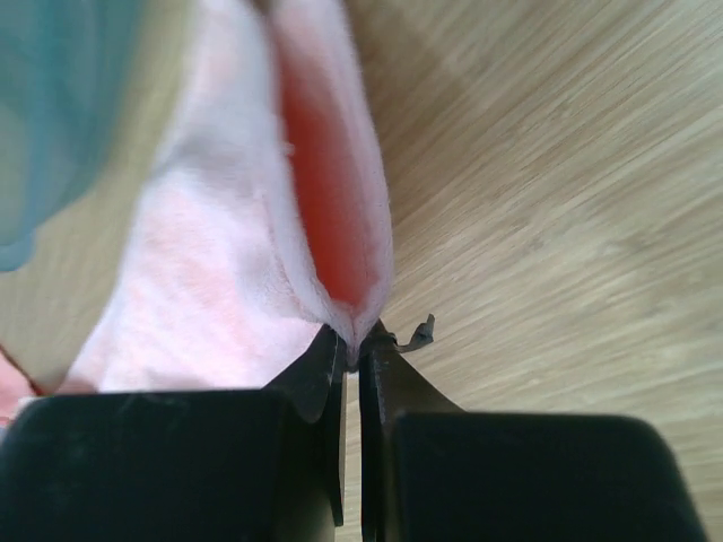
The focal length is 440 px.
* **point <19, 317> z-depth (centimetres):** 52.2
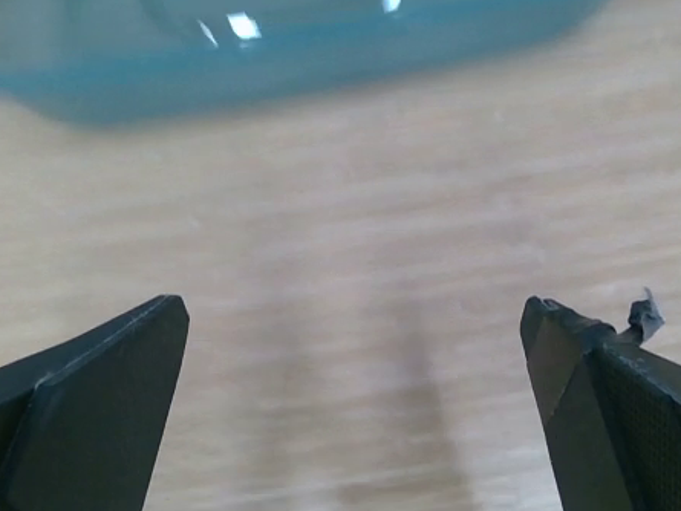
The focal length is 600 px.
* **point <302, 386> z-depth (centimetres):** 25.7
